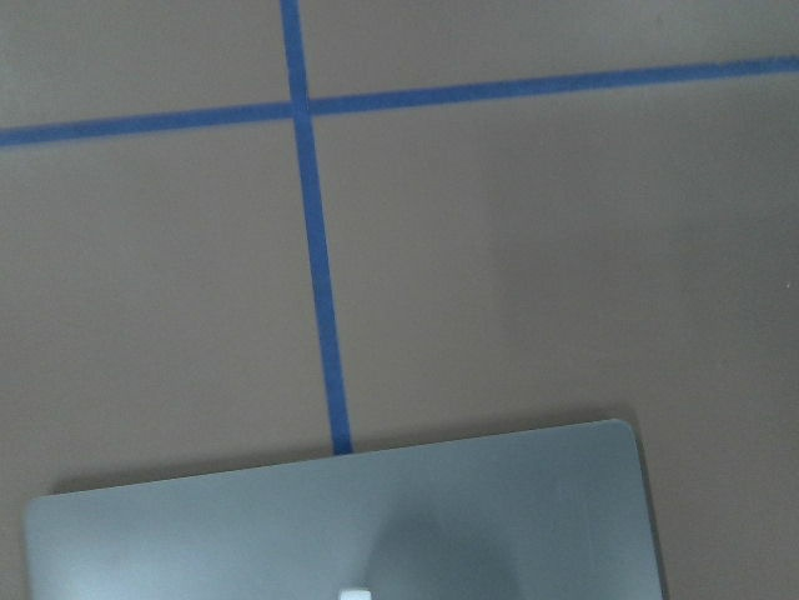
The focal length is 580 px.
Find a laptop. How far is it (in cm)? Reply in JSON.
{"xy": [528, 515], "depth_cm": 29.4}
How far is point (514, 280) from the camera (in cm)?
31.0
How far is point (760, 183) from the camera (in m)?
0.322
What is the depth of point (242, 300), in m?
0.303
